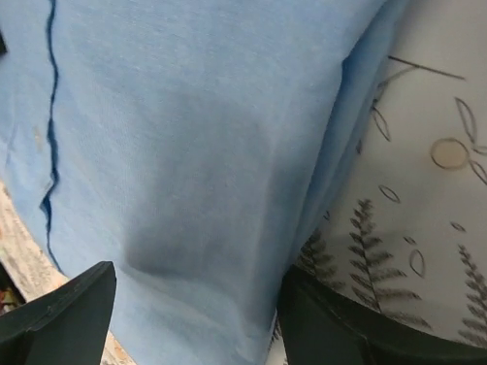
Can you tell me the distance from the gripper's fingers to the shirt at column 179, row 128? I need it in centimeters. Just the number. 5.5
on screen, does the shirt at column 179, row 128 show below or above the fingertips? above
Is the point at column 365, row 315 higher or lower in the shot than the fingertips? lower
